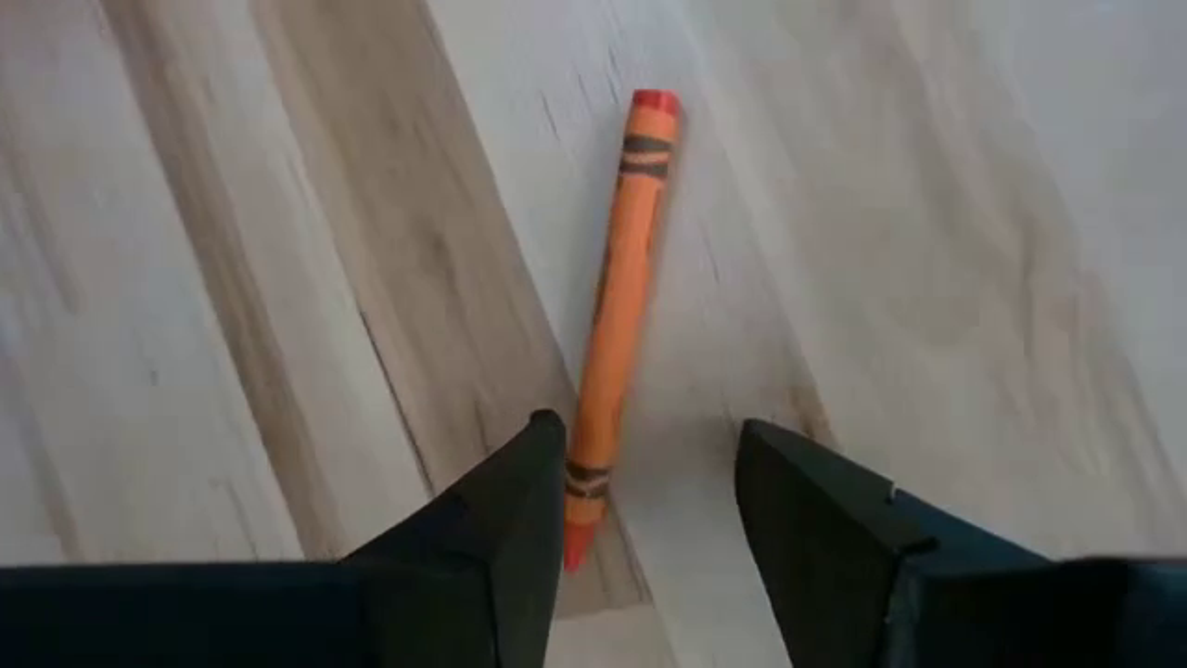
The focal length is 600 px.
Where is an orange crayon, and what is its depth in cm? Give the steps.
Pixel: (616, 316)
Edge pixels: (573, 569), (660, 89)
Span in pixels = sqrt((660 - 573)**2 + (569 - 89)**2) = 488 px
True span ~ 9.2 cm
Depth = focal length * true span / span in pixels = 600 * 9.2 / 488 = 11.3 cm
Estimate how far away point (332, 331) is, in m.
0.139
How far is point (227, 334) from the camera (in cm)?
15.1
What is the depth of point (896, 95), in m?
0.094
